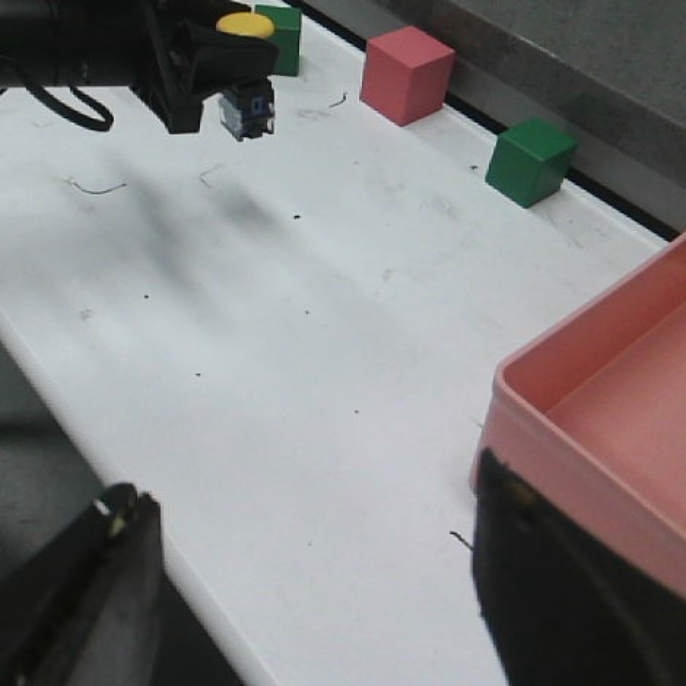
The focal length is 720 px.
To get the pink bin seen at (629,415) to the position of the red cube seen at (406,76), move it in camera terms 12.2 cm left, 28.8 cm up and 17.7 cm forward.
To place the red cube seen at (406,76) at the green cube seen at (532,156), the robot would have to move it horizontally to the right in the image.
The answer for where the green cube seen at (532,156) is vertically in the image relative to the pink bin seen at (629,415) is up.
